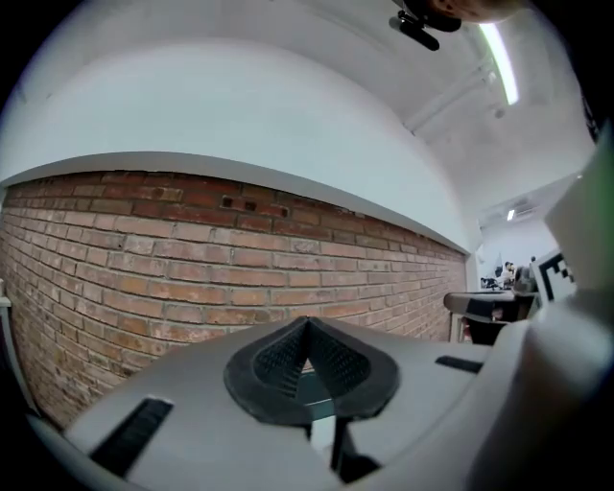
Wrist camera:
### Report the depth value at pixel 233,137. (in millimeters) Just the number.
332

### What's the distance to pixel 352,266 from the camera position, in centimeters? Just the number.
59.1

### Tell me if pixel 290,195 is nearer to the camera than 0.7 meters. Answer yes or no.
Yes

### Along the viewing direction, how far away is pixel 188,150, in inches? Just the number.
10.7

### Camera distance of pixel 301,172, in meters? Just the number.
0.403

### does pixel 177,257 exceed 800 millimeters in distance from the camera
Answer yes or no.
No

